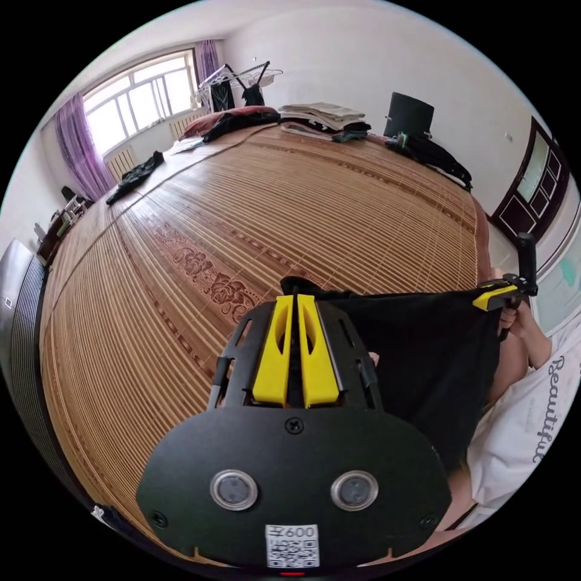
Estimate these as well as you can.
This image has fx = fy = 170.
Q1. If you stretched a string from the spot at pixel (170, 203) straight to the spot at pixel (190, 326), how long would it be (mm)? Answer in JSON.
A1. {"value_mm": 370}

Q2. Which is the more distant of the spot at pixel (170, 203) and the spot at pixel (205, 334)? Answer in JSON.
A2. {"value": "spot at pixel (170, 203)"}

Q3. what is distance between the spot at pixel (150, 222) and the spot at pixel (355, 422)
(in mm) Answer in JSON.
A3. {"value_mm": 518}

Q4. camera to the spot at pixel (190, 326) distance pls
(in mm) Answer in JSON.
A4. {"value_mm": 205}

